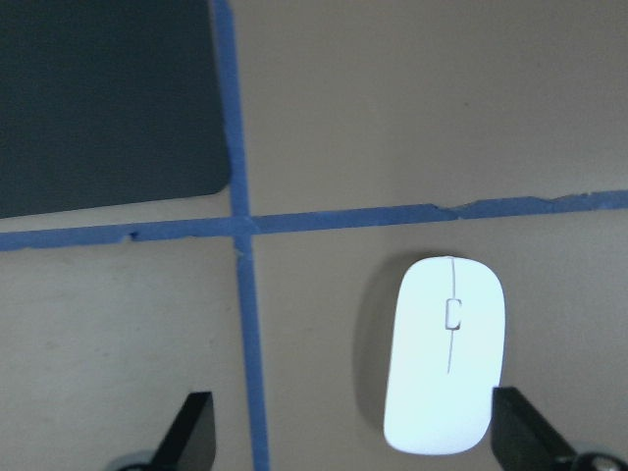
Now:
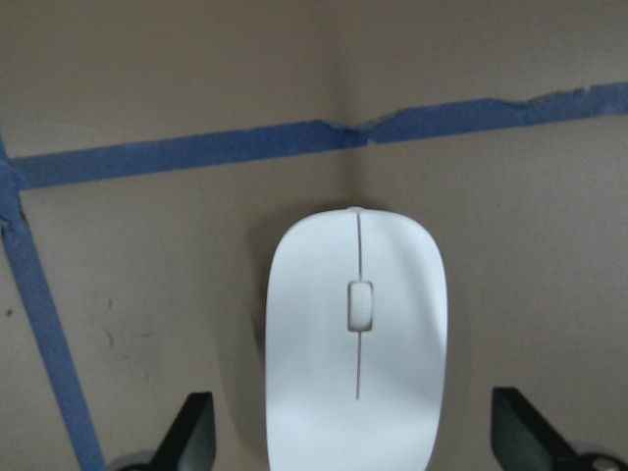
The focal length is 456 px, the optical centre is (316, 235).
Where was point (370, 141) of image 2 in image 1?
[459, 217]
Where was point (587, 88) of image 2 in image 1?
[589, 193]
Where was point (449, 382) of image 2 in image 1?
[501, 377]
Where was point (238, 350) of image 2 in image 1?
[366, 344]
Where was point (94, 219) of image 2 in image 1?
[292, 254]
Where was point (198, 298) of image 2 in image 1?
[346, 307]
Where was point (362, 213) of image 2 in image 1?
[455, 259]
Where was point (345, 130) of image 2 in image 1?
[445, 210]
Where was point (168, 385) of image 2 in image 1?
[318, 365]
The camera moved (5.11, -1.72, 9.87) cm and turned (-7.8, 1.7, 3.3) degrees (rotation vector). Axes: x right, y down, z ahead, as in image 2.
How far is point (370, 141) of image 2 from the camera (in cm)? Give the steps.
Match in image 1: (459, 217)
Lens distortion: small
Corrected for the turn = (459, 217) rotated by (7.8, -1.7, -3.3) degrees = (443, 147)
Shift in x = 443 - 370 = 73 px
Pixels from centre = 443 - 316 = 127 px
Depth = (focal length × move right - pixels from centre × move ahead) / shift = (456 × 5.11 - 127 × 9.87) / 73 = (2330.16 - 1253.49) / 73 = 1076.67 / 73 = 14.7 cm
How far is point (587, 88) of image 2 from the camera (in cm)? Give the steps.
Match in image 1: (589, 193)
Lens distortion: small
Corrected for the turn = (589, 193) rotated by (7.8, -1.7, -3.3) degrees = (573, 115)
Shift in y = 115 - 88 = 27 px
Pixels from centre = 115 - 235 = -120 px
Depth = (focal length × move down - pixels from centre × move ahead) / shift = (456 × (-1.72) - (-120) × 9.87) / 27 = (-784.32 - (-1184.4)) / 27 = 400.08 / 27 = 14.8 cm
